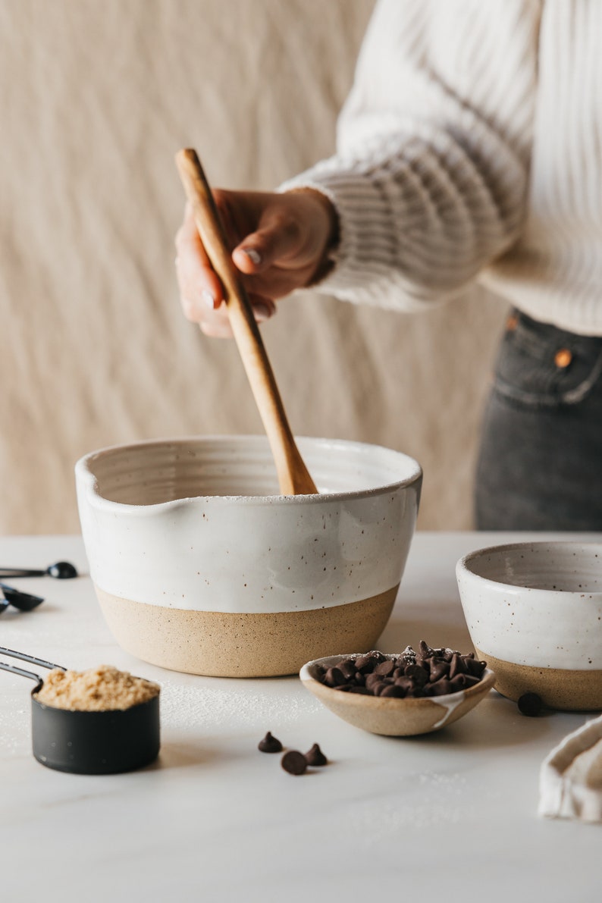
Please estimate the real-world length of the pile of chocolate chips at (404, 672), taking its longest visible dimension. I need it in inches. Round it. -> 4 inches
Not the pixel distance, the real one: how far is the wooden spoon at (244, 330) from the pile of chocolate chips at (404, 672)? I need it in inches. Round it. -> 12 inches
